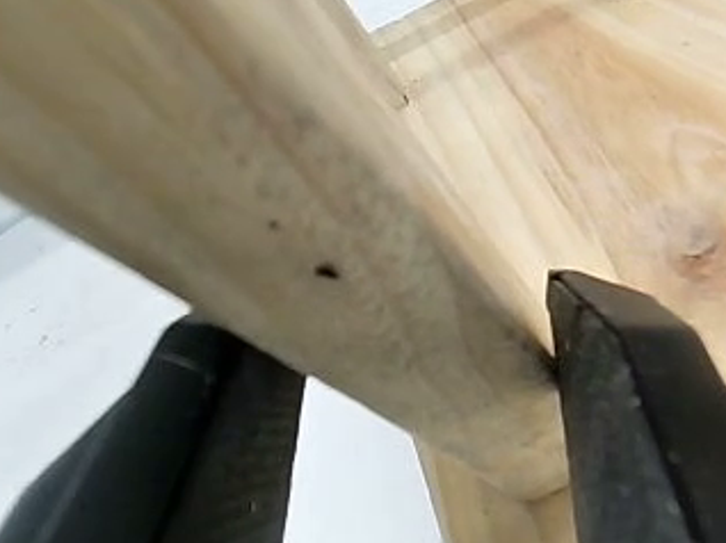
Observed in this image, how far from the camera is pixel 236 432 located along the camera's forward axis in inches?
2.68

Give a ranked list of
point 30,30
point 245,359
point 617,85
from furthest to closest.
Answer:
point 617,85
point 245,359
point 30,30

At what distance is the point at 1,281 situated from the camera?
1.101ft

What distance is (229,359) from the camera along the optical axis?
0.069 m

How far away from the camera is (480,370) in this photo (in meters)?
0.083

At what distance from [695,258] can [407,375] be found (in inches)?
3.43

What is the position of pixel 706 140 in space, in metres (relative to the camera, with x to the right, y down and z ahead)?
(0.084, -0.032, 0.160)

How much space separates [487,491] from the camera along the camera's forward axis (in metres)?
0.129

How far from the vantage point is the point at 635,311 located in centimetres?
7.3

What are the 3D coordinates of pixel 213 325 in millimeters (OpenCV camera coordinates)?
(-15, 5, 72)

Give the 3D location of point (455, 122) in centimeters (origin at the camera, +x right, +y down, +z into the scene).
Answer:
(3.0, -4.9, 22.3)

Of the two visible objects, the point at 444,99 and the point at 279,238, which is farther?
the point at 444,99

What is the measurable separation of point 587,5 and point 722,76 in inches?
3.02

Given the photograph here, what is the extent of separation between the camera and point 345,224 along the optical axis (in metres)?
0.062

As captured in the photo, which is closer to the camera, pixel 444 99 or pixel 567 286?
pixel 567 286

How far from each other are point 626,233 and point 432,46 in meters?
0.144

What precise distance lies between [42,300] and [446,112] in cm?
18.8

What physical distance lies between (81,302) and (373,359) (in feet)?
0.790

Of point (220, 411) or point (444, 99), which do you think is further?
point (444, 99)

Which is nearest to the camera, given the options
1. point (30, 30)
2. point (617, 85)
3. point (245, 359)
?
point (30, 30)

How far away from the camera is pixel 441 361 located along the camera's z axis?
3.10 inches

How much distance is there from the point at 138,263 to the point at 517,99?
0.592 feet

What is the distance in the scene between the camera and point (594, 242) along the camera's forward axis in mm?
152
